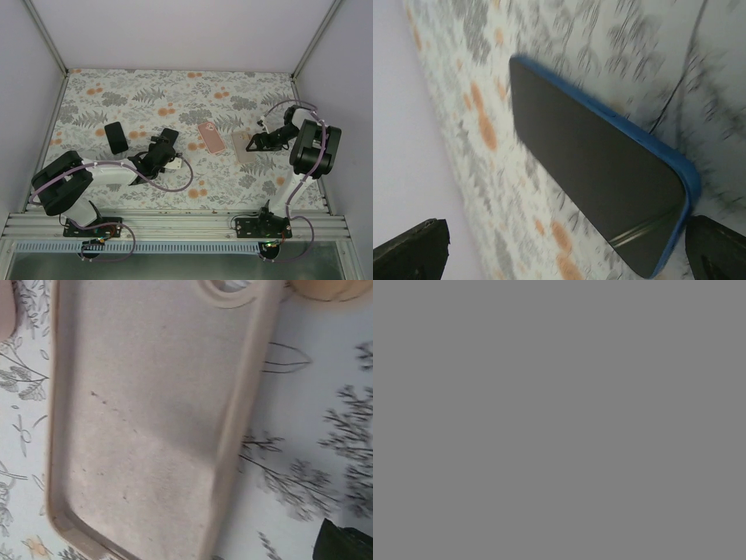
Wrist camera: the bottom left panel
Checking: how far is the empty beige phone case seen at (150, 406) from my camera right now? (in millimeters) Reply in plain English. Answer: The range from the camera to the empty beige phone case seen at (150, 406) is 124 mm.
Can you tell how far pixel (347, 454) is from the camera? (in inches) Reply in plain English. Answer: The distance from the camera to pixel (347, 454) is 3.8 in.
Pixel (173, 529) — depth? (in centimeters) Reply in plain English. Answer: The distance from the camera to pixel (173, 529) is 13.2 cm.
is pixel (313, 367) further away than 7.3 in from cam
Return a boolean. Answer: false
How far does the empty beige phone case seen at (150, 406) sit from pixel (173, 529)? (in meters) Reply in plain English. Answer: Going straight from pixel (173, 529) to the empty beige phone case seen at (150, 406) covers 0.047 m.
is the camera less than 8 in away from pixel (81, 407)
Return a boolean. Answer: true
